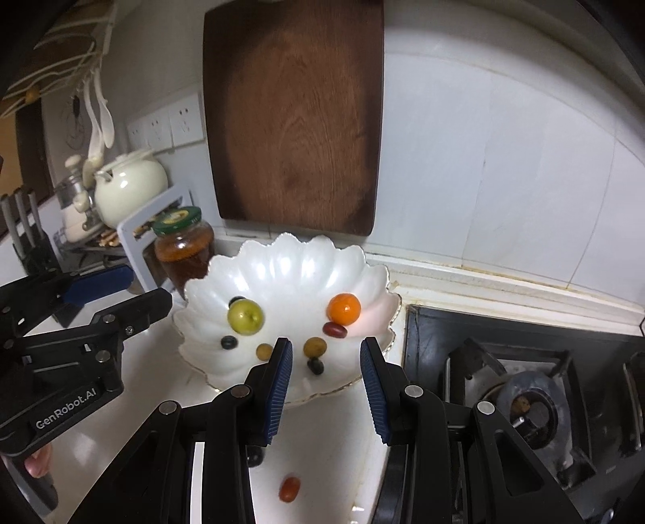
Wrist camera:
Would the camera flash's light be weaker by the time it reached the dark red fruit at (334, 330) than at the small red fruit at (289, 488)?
Yes
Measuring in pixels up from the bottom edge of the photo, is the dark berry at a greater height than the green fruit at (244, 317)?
No
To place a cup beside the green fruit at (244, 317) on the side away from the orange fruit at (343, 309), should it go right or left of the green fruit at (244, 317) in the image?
Left
